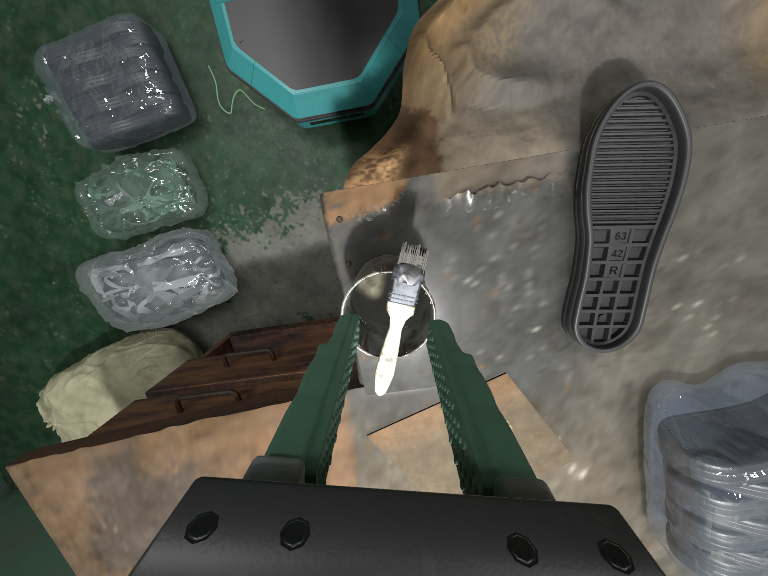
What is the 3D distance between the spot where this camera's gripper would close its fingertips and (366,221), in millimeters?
200

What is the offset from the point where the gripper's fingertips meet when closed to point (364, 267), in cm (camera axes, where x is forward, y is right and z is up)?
(15.8, -2.8, 4.8)

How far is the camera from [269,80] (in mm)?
653

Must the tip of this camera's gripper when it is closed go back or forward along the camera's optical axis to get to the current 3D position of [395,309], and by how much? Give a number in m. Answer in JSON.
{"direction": "forward", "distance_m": 0.094}

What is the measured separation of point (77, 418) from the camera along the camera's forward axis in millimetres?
884

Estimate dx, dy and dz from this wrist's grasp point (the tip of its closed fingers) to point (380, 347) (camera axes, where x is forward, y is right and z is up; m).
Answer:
(0.135, -0.009, -0.038)

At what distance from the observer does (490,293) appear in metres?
0.356

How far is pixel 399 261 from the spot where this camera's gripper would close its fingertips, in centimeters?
9.6

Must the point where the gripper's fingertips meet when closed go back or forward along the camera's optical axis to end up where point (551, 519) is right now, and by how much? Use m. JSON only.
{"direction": "back", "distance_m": 0.115}

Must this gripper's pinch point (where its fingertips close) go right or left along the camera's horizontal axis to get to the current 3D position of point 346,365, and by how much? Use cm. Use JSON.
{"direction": "left", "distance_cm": 2.1}

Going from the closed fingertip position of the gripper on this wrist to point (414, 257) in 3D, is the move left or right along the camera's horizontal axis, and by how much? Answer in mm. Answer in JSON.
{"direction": "right", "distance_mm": 21}

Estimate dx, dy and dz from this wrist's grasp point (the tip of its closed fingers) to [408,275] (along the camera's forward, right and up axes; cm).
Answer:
(8.4, 1.6, 3.5)

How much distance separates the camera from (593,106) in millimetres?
323

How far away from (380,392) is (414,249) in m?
0.146

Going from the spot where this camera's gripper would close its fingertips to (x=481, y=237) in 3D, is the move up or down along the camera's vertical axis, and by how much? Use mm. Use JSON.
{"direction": "up", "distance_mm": 84}

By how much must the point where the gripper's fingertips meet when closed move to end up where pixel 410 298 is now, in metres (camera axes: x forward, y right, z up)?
(0.090, 0.018, 0.015)

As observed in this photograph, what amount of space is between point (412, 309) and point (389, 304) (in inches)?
0.84

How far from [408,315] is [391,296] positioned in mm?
24

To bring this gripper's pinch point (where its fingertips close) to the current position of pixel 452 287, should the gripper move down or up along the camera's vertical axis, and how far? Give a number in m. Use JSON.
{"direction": "up", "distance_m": 0.025}

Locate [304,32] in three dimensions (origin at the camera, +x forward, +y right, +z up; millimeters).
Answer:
(619, -172, 552)
